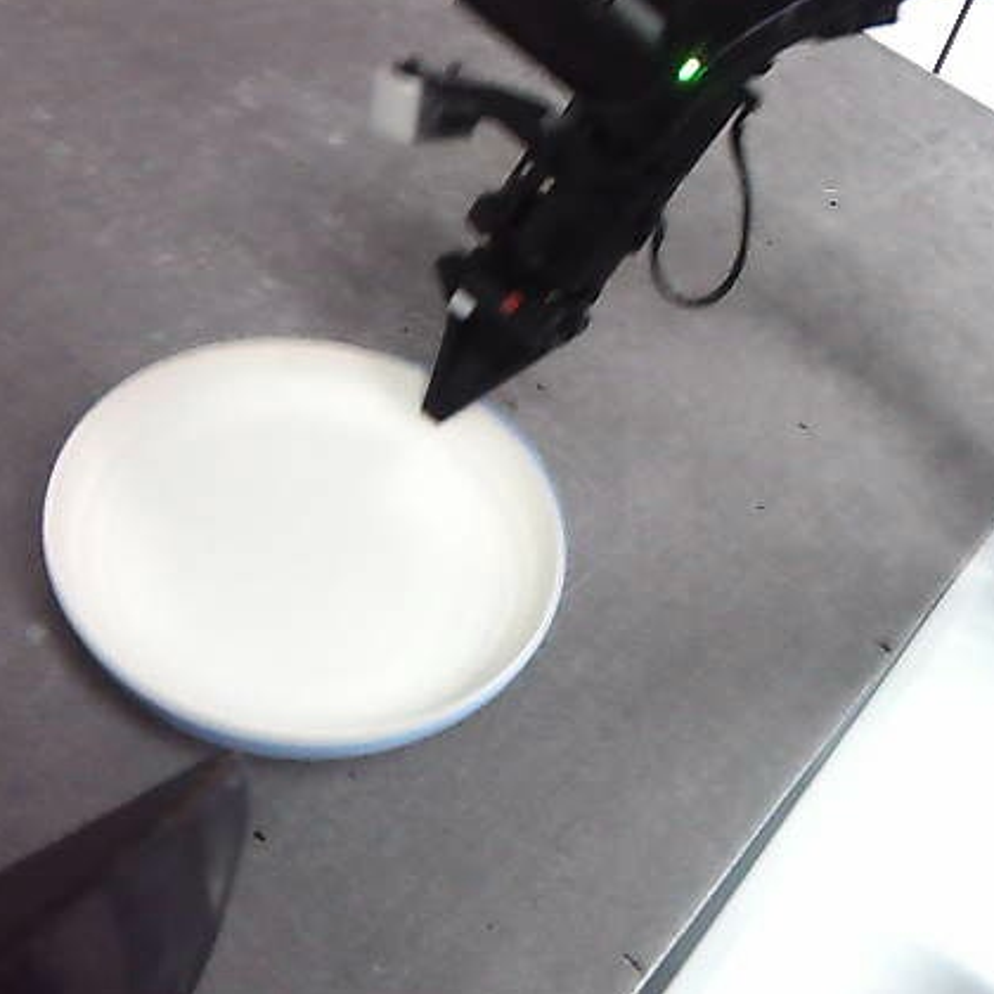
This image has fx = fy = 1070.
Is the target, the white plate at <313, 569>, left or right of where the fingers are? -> Left
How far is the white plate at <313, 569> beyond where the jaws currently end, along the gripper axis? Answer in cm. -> 35.7 cm
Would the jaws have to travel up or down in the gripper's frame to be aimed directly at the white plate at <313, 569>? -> Down
